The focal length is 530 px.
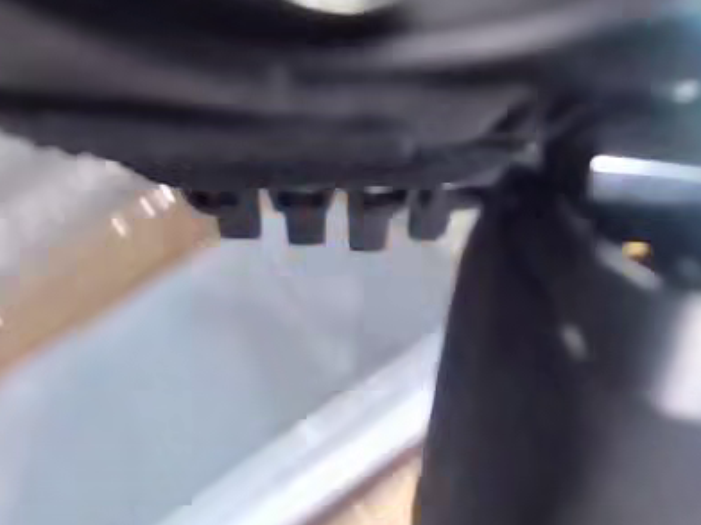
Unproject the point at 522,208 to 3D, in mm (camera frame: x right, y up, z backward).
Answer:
(17, 5, -54)

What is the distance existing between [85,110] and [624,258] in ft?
0.165

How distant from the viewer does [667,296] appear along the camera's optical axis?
0.044 metres

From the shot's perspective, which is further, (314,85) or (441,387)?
(441,387)

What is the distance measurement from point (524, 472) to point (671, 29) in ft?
0.138

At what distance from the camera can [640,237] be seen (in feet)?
0.157

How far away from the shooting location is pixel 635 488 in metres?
0.047

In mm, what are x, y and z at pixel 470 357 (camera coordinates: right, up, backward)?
(14, -11, -62)

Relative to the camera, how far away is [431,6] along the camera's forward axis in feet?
0.148

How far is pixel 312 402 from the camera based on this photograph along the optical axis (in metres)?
0.321

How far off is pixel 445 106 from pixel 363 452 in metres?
0.266

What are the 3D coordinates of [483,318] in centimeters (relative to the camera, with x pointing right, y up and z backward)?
(1.5, -0.6, -5.9)

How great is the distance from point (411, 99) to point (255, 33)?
1.5cm

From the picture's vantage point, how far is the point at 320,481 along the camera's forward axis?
0.287m

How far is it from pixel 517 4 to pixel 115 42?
1.33 inches

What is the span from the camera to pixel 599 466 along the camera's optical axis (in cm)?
4.8

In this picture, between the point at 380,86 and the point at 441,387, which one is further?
the point at 441,387

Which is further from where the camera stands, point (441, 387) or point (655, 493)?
point (441, 387)

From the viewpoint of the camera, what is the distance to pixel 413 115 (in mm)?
50

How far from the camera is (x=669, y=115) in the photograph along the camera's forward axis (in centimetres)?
4.8
